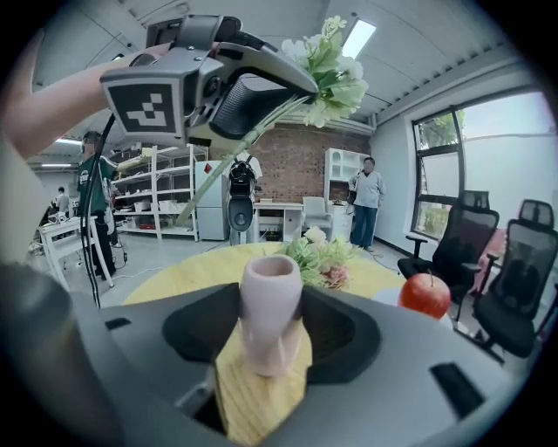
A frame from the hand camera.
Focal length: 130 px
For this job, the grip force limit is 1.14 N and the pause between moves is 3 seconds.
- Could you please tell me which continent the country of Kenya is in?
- Kenya is in Africa.
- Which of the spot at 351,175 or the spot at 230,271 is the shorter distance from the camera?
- The spot at 230,271.
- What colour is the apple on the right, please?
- Red
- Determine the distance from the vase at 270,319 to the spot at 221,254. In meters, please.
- 0.35 m.
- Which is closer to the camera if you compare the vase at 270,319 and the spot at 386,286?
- The vase at 270,319.
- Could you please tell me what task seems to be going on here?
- Flowers appear to be getting arranged in a vase using hand-held or robotic grippers.
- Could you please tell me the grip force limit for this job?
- 1.14 N
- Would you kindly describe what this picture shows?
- A gripper holds a pink vase over a round wooden table while another gripper holds a stem of pale flowers, with an apple, office chairs, shelves and a few people in the room around them.
